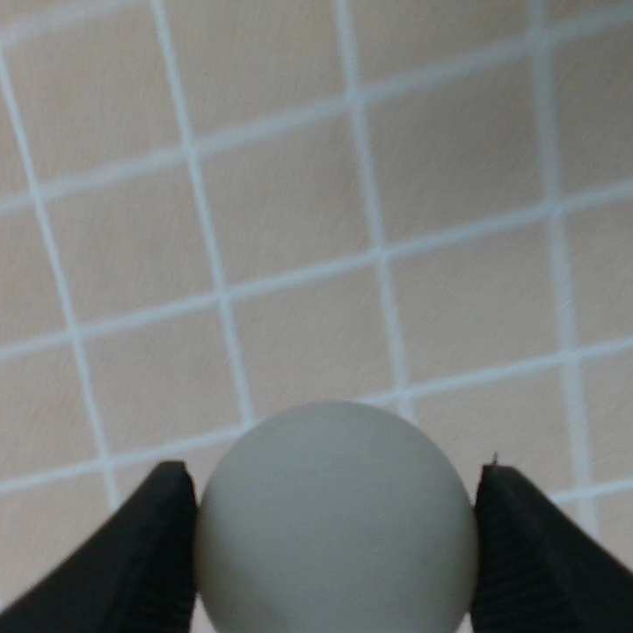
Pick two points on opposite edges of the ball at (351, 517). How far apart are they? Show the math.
Physical size: about 3.6 cm
Edge pixels: (199, 517), (474, 517)
Apparent size = 474 - 199 = 275 px
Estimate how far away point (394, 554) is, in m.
0.093
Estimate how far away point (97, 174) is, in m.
0.245
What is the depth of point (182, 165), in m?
0.243
